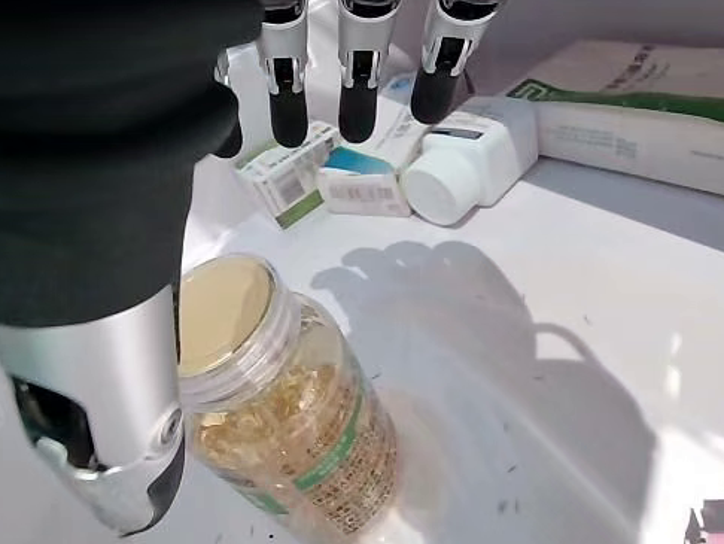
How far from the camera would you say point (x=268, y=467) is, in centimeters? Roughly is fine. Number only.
12
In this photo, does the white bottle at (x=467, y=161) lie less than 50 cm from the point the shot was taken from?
Yep
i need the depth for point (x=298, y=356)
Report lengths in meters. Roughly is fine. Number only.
0.11
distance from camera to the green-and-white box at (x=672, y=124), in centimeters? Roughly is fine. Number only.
22
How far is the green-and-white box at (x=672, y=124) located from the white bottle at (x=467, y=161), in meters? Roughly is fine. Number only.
0.09
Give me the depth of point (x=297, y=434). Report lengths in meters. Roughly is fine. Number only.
0.12
